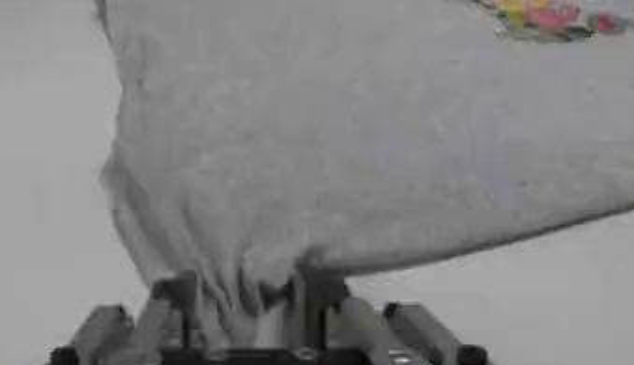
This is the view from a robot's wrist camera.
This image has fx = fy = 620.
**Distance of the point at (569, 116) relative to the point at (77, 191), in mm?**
~255 millimeters

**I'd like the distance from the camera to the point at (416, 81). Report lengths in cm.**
The camera is 37.9 centimeters from the point at (416, 81).

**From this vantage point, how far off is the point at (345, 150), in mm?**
Roughly 316 millimeters.

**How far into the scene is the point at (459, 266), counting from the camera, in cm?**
Its depth is about 25.8 centimeters.

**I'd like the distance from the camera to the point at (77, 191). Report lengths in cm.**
The point at (77, 191) sits about 29.4 centimeters away.

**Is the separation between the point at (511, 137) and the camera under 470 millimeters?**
Yes.

